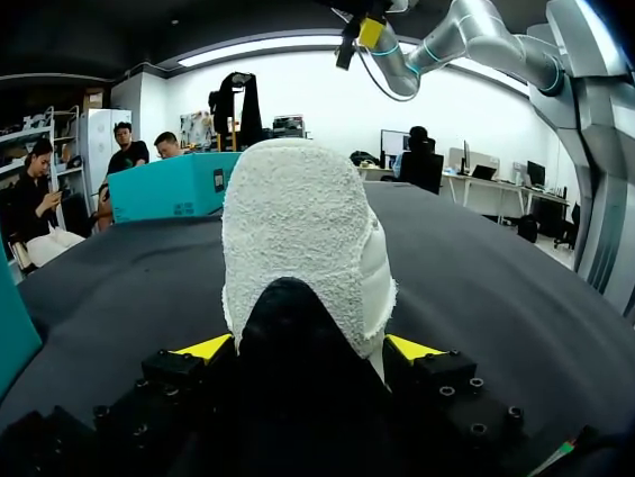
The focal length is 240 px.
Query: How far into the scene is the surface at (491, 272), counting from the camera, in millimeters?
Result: 224
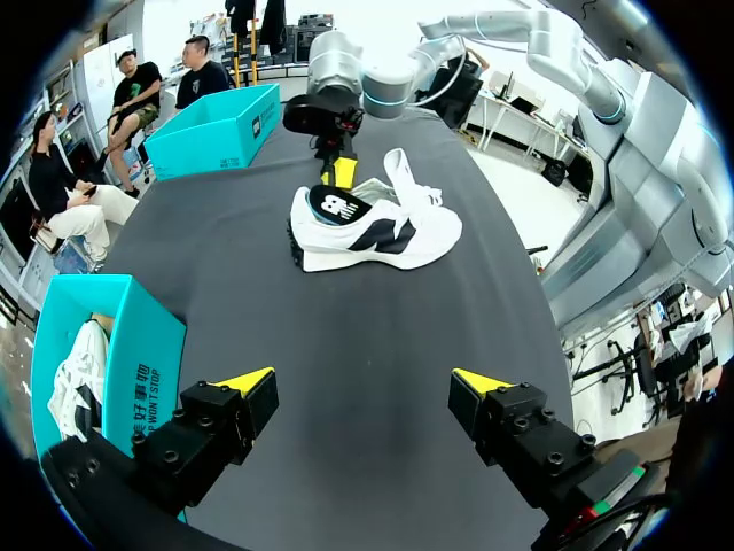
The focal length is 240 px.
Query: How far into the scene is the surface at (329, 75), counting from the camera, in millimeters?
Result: 281
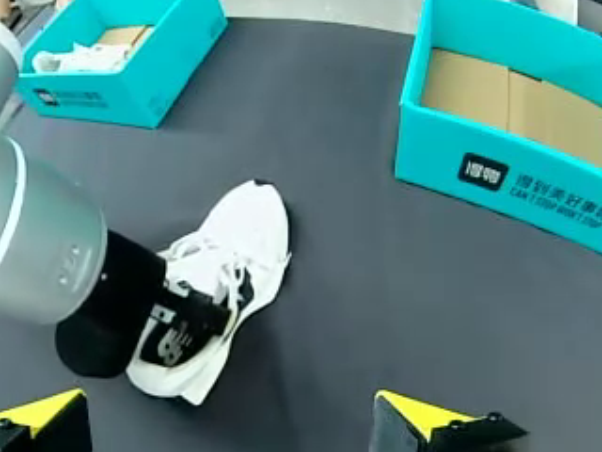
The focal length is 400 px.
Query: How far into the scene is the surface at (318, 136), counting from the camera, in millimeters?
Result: 573
